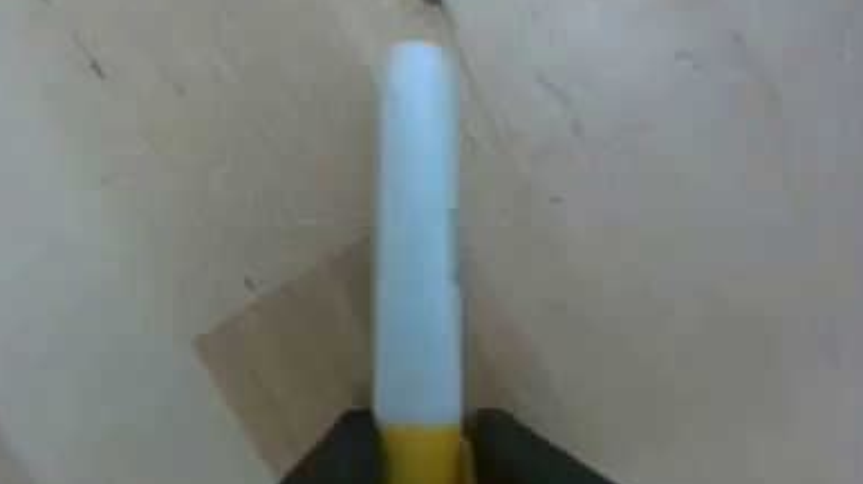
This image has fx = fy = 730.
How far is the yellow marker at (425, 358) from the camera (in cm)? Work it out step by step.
Physical size ≈ 1.1 cm
Edges: (374, 359), (459, 358)
Size in pixels = √((459 − 374)² + (359 − 358)²) = 85 px
Distance = focal length × physical size / size in pixels = 730 × 1.1 / 85 = 9.4 cm
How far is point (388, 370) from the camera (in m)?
0.085
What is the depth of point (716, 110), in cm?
8.5
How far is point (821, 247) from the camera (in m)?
0.087
